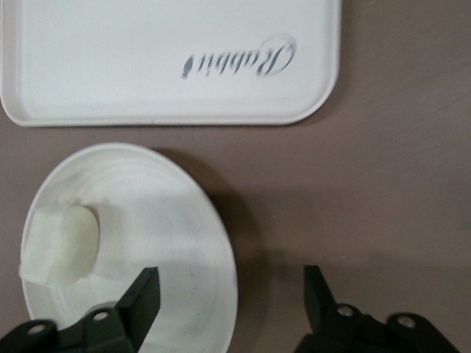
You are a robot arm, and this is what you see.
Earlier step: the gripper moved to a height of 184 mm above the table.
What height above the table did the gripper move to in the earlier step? 184 mm
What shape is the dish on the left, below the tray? Round
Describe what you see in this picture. A pale, rounded item sits on a white dish beside a white tray with dark lettering, on a brownish surface, with two black gripper fingers at the bottom.
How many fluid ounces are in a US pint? There are 16 US fluid ounces in a US pint.
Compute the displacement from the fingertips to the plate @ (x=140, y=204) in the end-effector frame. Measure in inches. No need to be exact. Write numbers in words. Left three inches, up one inch, forward three inches.
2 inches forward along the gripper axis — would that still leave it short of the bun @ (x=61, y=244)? Yes.
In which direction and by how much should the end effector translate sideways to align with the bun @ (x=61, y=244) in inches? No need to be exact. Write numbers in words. Left five inches.
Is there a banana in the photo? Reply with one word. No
